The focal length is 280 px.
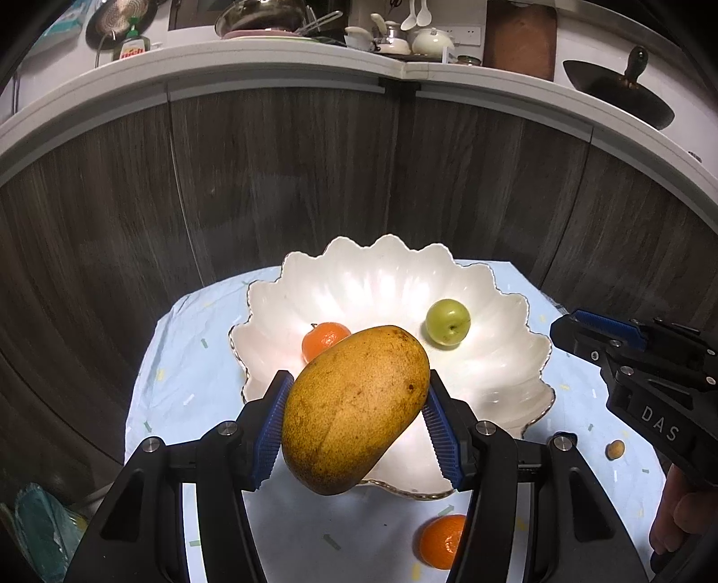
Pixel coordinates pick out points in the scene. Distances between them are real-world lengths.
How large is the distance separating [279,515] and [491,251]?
52.6cm

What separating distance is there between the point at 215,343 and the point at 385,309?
199mm

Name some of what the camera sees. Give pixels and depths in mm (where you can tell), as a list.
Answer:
- white scalloped bowl (391,273): 333 mm
- small brown fruit (614,449)
- light blue cloth (179,381): 229 mm
- large yellow mango (354,407): 88 mm

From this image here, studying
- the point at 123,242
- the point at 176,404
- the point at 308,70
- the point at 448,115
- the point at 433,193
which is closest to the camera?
the point at 176,404

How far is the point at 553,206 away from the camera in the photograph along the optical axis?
13.77 inches

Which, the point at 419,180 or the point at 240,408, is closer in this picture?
the point at 240,408

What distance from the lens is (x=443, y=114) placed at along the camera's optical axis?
0.41 m

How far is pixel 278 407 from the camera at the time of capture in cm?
9.3

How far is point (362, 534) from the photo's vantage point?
5.87 inches

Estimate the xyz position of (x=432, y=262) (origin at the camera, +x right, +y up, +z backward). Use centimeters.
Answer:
(9.5, 5.1, -32.5)

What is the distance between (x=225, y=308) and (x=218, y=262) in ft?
0.40

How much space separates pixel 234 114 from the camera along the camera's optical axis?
283 millimetres

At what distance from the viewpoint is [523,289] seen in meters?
0.37

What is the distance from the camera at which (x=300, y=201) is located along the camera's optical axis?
44.9 centimetres

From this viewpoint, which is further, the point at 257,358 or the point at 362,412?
the point at 257,358

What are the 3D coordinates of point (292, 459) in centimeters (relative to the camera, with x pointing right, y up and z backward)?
(-2.2, -5.5, -8.5)

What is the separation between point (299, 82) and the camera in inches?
12.33

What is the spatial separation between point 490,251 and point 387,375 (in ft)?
1.58
